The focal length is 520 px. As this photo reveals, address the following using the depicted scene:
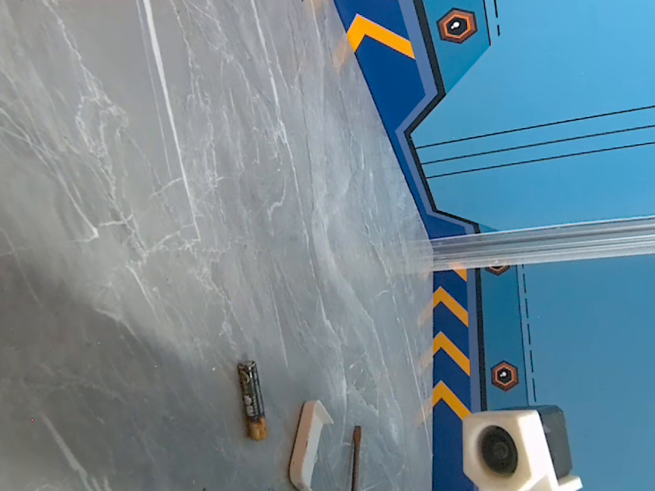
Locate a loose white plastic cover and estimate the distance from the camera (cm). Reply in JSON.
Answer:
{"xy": [307, 450], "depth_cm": 37.1}

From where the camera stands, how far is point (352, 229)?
20.45 inches

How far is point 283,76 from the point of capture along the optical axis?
1.313ft

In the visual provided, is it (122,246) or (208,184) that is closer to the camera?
(122,246)

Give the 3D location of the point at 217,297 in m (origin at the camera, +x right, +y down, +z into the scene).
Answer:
(-0.060, 0.027, 0.295)

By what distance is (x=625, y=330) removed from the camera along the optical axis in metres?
0.818

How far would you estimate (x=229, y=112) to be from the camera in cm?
32.4

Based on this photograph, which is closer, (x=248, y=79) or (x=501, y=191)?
(x=248, y=79)

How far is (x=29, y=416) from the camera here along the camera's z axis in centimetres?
18.7

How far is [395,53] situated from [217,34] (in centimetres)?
36.5

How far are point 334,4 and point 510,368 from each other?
0.612 meters

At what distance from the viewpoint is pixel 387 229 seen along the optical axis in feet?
2.090

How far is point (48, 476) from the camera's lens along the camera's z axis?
0.192 metres

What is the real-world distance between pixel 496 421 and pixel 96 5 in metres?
0.249

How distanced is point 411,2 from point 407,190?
0.259m

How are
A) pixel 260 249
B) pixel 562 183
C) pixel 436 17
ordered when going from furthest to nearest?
pixel 562 183
pixel 436 17
pixel 260 249

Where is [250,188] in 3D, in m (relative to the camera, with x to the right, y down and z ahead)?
(-0.049, -0.035, 0.339)

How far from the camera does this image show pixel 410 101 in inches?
27.58
